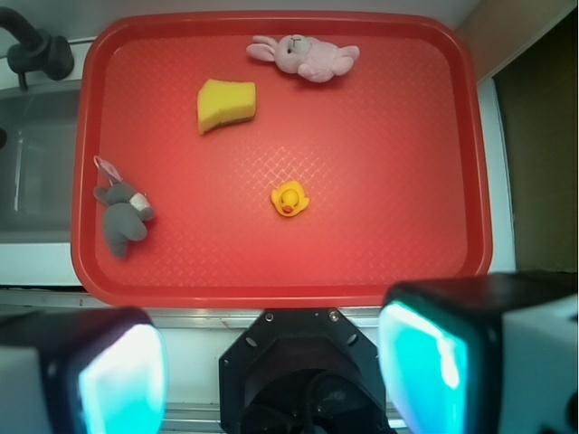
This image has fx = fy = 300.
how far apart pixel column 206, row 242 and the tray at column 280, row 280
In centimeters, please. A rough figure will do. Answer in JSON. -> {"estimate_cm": 9}
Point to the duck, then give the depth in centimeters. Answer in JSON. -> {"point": [290, 199], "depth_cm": 31}
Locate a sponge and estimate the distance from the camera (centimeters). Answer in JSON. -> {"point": [227, 104], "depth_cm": 31}
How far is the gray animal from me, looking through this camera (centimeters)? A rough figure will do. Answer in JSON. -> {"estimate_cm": 28}
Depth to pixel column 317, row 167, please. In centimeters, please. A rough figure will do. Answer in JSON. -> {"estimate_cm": 32}
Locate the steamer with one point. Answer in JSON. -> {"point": null}
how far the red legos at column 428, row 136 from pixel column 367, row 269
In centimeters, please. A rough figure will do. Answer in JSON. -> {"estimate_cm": null}
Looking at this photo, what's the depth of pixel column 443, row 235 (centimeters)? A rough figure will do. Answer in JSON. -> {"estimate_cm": 32}
